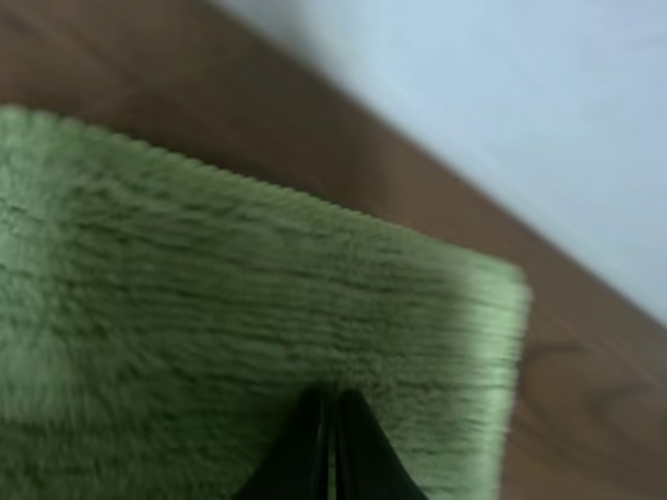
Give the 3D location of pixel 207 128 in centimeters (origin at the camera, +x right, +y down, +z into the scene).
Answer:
(-6.2, -5.9, 21.9)

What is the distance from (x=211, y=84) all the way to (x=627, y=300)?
42.6 cm

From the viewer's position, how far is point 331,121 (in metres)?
0.261

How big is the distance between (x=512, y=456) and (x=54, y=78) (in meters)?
0.348

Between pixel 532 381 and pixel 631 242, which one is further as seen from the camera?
pixel 631 242

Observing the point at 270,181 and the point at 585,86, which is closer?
the point at 270,181

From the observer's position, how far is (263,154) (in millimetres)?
234

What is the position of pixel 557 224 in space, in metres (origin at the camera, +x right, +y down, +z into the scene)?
(0.186, -0.021, 0.375)

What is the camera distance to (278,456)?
65 mm

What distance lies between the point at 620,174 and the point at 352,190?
0.197 metres

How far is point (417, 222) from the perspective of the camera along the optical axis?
29.0 centimetres

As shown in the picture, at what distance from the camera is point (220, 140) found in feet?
0.728

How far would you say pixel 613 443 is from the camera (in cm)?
39.0

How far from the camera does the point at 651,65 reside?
0.237m

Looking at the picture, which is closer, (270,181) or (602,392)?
(270,181)

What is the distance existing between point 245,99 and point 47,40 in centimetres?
8.8

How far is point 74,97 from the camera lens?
0.187 m

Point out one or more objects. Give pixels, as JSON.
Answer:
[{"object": "cloth", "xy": [159, 306]}]
